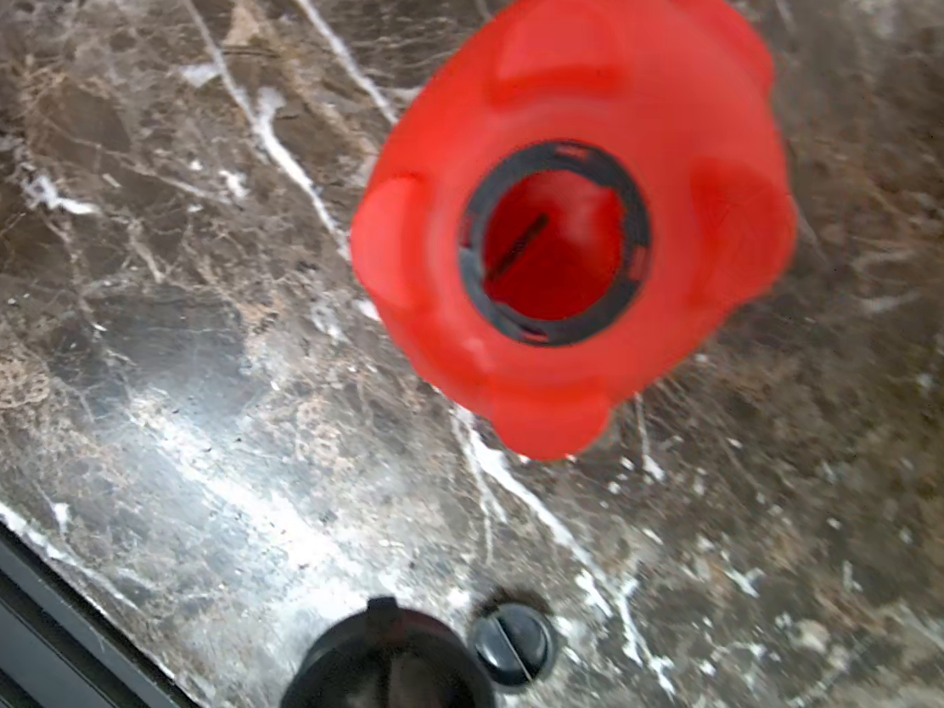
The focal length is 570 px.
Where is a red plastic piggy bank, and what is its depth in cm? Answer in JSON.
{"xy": [575, 214], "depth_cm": 14.3}
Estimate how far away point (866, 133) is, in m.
0.224
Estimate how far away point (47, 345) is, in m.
0.229
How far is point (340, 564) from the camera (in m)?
0.232
